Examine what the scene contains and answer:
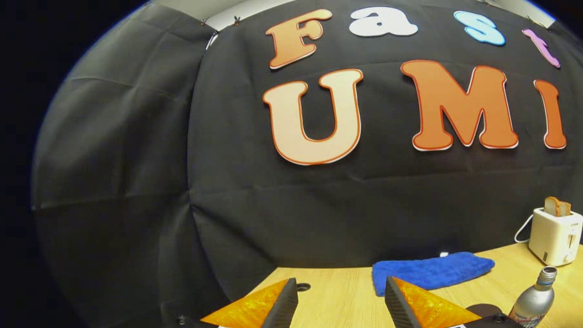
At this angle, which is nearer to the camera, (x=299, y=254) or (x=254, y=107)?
(x=299, y=254)

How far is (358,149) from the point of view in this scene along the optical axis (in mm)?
551

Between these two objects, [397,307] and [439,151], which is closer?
[397,307]

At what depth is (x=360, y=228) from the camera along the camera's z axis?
1.833ft

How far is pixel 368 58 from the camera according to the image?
20.96 inches

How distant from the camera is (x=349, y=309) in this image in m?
0.349

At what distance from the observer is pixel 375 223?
0.540m

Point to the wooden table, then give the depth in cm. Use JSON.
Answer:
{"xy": [335, 319], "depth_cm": 31.9}

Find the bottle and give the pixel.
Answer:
(532, 303)

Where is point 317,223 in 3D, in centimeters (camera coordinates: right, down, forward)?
(7.6, 20.6, 60.7)

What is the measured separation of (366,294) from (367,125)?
0.520m

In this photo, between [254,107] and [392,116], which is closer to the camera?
[392,116]

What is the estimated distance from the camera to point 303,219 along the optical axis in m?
0.622

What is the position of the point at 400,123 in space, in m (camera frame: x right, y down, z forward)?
(0.285, -0.136, 0.496)

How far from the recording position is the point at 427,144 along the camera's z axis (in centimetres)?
46.2

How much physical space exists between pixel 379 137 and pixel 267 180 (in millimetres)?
371

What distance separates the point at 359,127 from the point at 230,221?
532 mm

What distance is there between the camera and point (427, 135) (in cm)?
46.0

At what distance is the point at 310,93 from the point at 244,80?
0.285 metres
